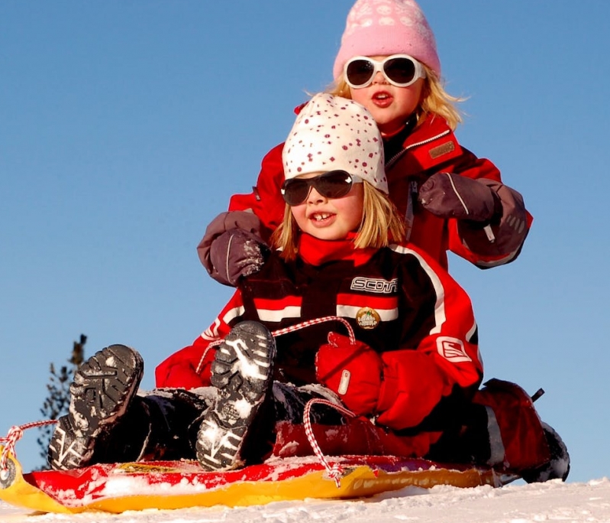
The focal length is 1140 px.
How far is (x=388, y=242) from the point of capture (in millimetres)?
4441

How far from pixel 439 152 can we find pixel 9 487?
2.30m

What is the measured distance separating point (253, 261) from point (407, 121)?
3.70 feet

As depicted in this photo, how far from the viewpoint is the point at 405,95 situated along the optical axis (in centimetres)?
512

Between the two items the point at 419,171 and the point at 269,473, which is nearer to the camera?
the point at 269,473

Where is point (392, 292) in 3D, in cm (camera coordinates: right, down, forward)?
(33, 12, 431)

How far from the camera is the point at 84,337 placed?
13.8 metres

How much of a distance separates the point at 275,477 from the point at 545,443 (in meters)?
1.67

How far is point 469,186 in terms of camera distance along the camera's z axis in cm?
465

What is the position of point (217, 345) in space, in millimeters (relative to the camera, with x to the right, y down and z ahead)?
(-352, 335, 4589)

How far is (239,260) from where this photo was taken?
181 inches

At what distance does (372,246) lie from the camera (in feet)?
14.4

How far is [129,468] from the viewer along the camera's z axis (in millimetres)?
3724

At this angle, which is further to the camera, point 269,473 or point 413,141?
point 413,141

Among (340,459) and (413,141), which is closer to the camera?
(340,459)

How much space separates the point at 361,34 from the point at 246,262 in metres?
1.43

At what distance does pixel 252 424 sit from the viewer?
361 centimetres

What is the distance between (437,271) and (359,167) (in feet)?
1.66

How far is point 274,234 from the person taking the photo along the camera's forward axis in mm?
4720

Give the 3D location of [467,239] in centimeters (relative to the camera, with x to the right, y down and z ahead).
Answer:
(70, -9, 492)

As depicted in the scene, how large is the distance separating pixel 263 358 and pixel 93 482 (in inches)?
27.9
